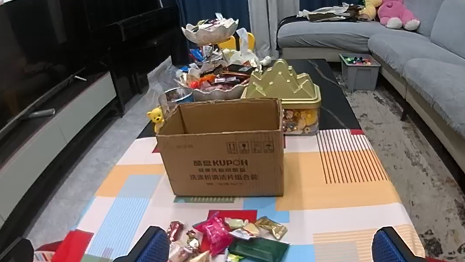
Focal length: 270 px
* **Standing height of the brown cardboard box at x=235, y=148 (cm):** 15.7
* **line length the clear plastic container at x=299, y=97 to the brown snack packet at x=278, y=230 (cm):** 34.7
